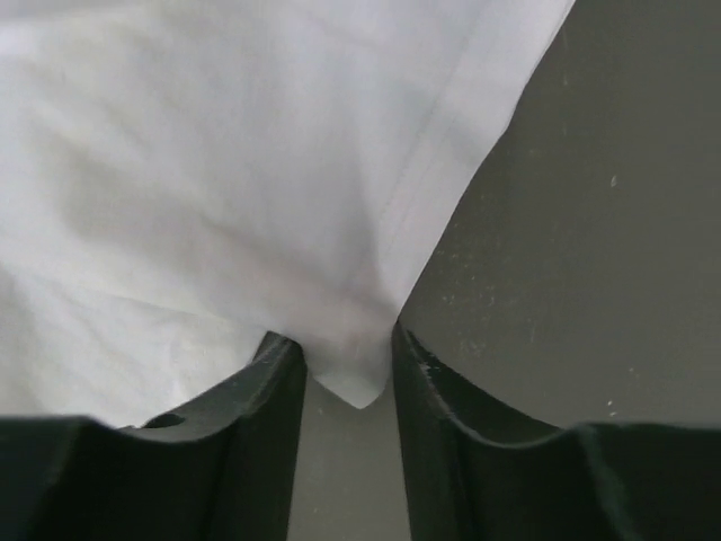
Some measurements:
the spot at pixel (270, 250) distance to camera (centimetres) ... 14.1
measured depth of the spot at pixel (412, 125) (centimetres) ... 13.3
spatial distance the spot at pixel (412, 125) to the spot at pixel (172, 218) (centimetres) ... 7.9
camera depth of the spot at pixel (172, 218) (centimetres) ... 13.7
measured depth of the spot at pixel (344, 202) (centimetres) ... 13.8
